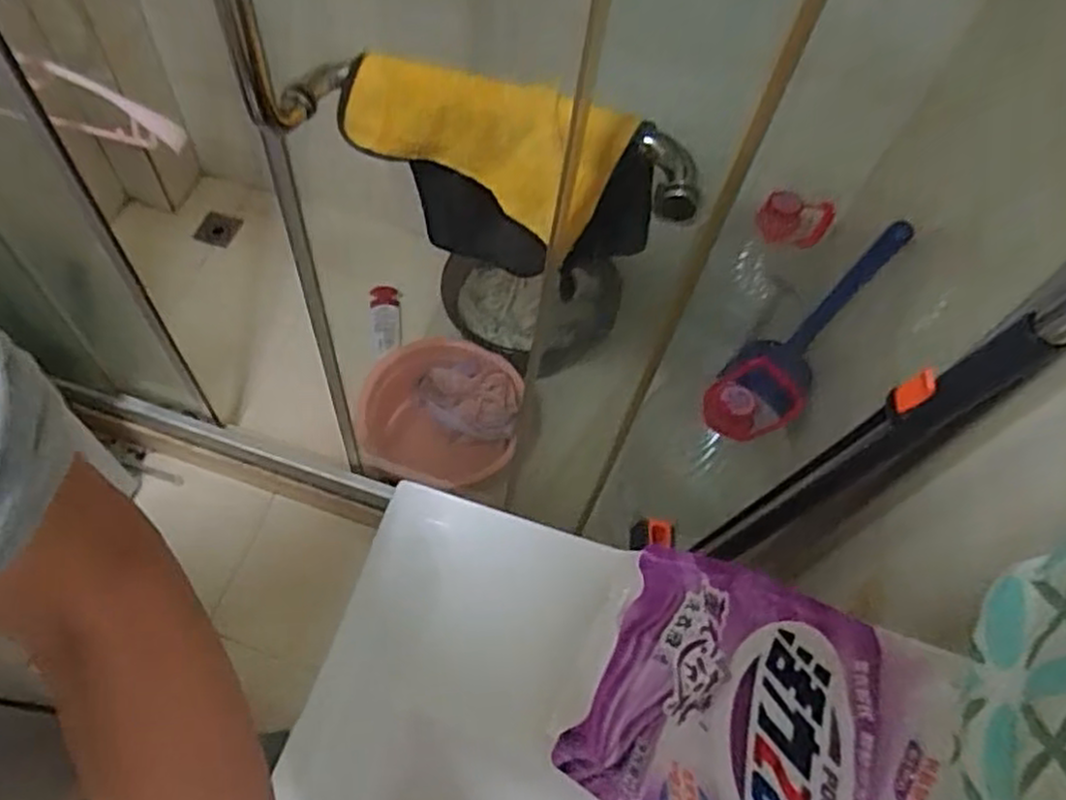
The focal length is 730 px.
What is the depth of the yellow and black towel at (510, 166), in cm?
76.3
